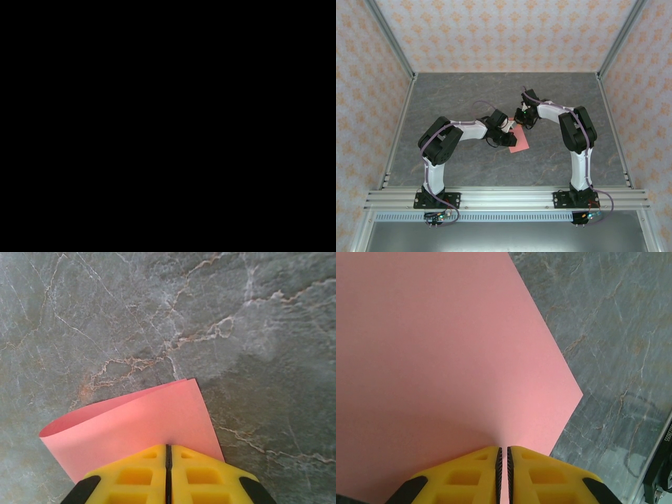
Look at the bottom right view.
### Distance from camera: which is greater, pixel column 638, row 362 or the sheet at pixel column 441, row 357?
pixel column 638, row 362

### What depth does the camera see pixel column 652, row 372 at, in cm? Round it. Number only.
23

